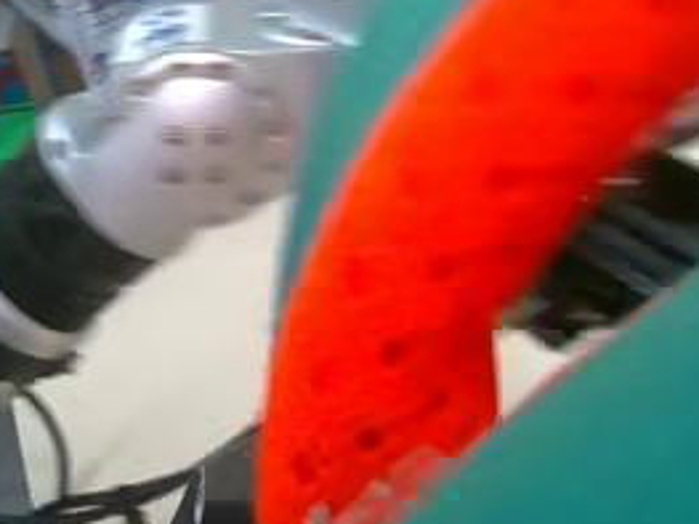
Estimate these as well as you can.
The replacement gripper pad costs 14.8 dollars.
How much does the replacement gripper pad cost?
The replacement gripper pad costs 14.8 dollars.

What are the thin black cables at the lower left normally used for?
Carrying power or data

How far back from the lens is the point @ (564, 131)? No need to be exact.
8 centimetres from the camera.

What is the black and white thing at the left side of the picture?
Part of a robot arm

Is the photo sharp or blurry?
The photo is blurry, with soft edges and little fine detail.

